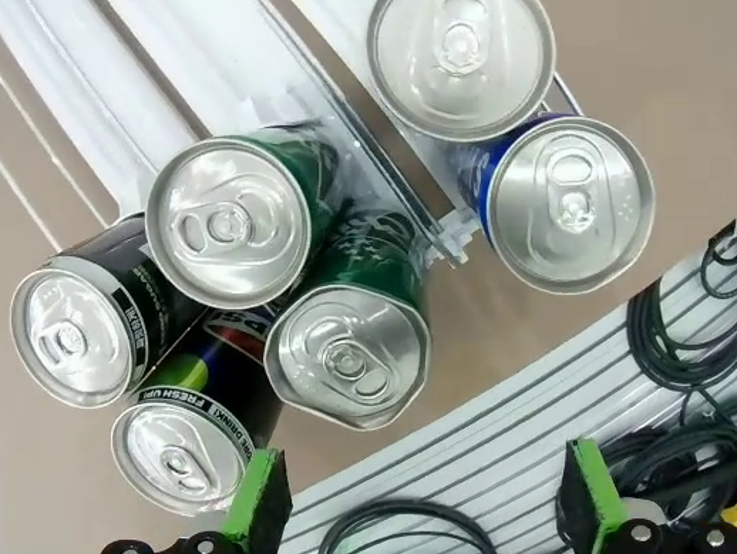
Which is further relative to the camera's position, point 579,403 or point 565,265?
point 579,403

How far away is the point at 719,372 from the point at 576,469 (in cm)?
45.3

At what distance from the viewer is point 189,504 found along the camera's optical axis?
17.6 cm

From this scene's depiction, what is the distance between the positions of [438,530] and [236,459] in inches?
17.55

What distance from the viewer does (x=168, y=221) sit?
14.7 cm

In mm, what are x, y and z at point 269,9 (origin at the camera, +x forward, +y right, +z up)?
(247, -51, 143)

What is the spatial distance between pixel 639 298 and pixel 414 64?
0.391 m

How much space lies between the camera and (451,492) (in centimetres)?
52.0

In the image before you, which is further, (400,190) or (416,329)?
(400,190)

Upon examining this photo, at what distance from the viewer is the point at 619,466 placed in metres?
0.488

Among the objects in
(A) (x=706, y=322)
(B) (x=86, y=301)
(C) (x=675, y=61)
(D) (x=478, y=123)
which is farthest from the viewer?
(A) (x=706, y=322)

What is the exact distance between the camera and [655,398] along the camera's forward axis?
1.550 ft

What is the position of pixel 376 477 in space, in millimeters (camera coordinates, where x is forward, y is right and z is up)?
(523, 10, -214)

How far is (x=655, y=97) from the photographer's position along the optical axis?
254 millimetres

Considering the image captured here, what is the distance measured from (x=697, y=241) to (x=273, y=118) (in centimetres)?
26.4

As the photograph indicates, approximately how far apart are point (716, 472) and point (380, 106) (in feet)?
1.708

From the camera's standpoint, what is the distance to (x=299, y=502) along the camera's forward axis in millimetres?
542

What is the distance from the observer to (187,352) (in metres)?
0.190

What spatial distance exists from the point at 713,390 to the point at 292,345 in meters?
0.514

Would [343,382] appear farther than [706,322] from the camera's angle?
No

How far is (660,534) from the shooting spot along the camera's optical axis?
0.085m

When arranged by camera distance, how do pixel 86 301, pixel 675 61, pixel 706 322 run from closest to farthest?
pixel 86 301 < pixel 675 61 < pixel 706 322

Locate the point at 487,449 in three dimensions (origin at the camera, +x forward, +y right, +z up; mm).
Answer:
(500, 123, -175)
